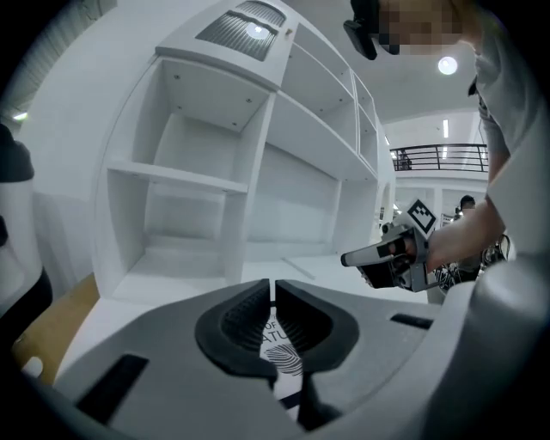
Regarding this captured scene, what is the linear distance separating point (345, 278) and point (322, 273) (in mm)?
107

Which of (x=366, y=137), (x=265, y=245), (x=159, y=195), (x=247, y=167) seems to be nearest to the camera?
(x=247, y=167)

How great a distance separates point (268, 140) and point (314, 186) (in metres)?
0.360

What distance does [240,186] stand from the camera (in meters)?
0.231

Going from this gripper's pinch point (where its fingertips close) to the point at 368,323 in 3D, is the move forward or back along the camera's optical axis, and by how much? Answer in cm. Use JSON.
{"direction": "back", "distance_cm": 7.1}

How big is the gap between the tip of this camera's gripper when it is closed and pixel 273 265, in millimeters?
429

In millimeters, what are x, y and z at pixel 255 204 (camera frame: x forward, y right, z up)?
(535, -81, 54)

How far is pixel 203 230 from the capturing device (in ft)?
1.428

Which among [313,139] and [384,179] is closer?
[313,139]

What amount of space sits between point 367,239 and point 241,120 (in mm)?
811

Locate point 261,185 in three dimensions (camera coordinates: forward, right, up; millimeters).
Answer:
(539, -57, 139)

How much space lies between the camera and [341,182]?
80.9 centimetres

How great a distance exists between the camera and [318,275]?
44.8cm

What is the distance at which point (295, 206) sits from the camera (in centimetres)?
64.1

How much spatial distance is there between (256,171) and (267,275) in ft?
1.107

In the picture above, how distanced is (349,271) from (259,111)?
715 millimetres

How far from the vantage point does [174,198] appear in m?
0.377

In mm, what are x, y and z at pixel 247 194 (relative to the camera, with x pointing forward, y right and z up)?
(244, -54, 45)

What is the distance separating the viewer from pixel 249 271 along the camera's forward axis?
423 millimetres

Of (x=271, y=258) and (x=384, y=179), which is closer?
(x=271, y=258)

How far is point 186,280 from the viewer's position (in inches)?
10.48

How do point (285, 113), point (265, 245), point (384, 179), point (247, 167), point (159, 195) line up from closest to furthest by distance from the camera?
point (247, 167) → point (285, 113) → point (159, 195) → point (265, 245) → point (384, 179)

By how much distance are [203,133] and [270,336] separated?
583 millimetres

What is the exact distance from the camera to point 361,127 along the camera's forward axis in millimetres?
598

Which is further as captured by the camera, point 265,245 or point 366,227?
point 366,227

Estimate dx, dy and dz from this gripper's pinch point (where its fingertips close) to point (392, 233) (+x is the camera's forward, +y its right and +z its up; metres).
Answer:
(0.083, 0.211, 0.024)

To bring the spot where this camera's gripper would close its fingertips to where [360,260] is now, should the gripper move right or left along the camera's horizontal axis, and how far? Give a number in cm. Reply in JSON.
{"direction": "right", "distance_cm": 12.6}
